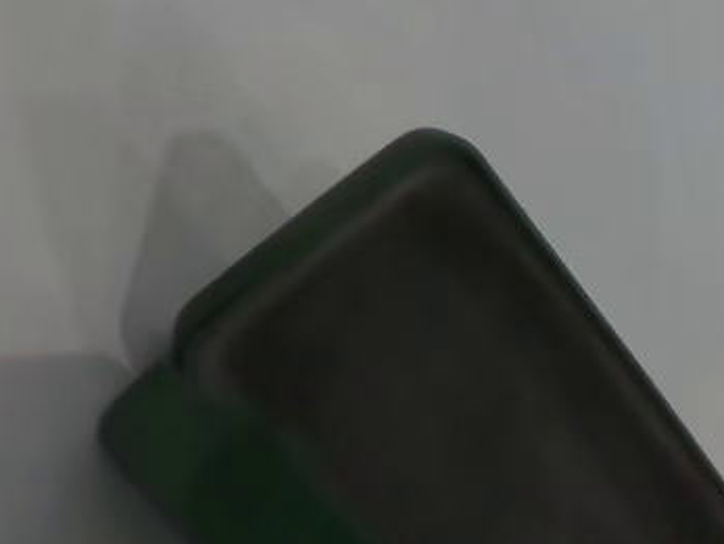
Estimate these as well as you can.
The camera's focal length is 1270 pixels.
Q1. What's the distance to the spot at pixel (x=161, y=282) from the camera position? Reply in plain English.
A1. Measured from the camera, the spot at pixel (x=161, y=282) is 23.1cm away.

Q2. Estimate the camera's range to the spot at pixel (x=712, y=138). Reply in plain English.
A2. The depth of the spot at pixel (x=712, y=138) is 43.4cm.

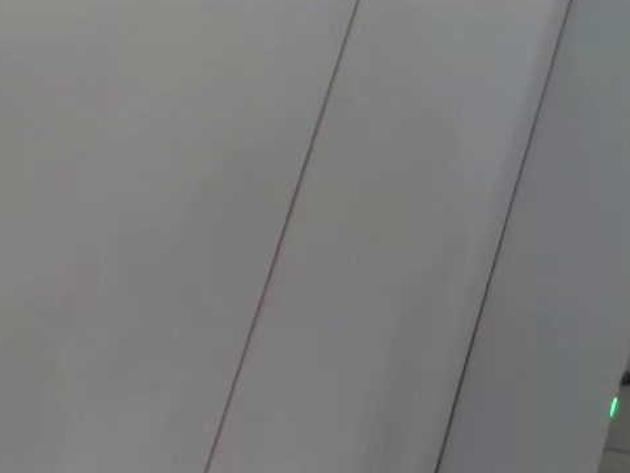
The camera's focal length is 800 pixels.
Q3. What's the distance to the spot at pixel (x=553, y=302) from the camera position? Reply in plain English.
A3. Measured from the camera, the spot at pixel (x=553, y=302) is 92.3cm away.

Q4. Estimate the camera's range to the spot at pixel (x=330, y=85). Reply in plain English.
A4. The depth of the spot at pixel (x=330, y=85) is 69.8cm.

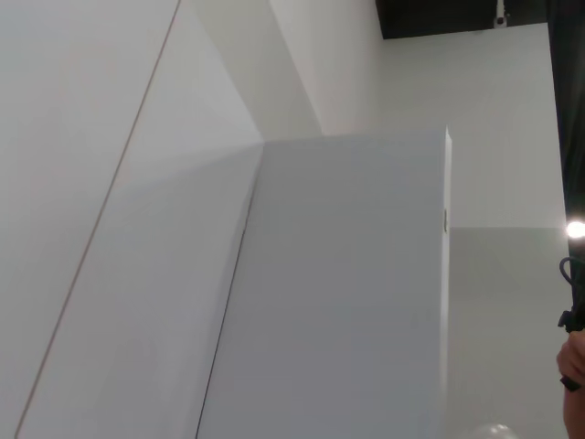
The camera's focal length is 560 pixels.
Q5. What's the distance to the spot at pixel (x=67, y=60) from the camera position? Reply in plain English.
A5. Measured from the camera, the spot at pixel (x=67, y=60) is 66.5cm away.

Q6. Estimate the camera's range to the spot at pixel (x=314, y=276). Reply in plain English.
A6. The depth of the spot at pixel (x=314, y=276) is 102.2cm.

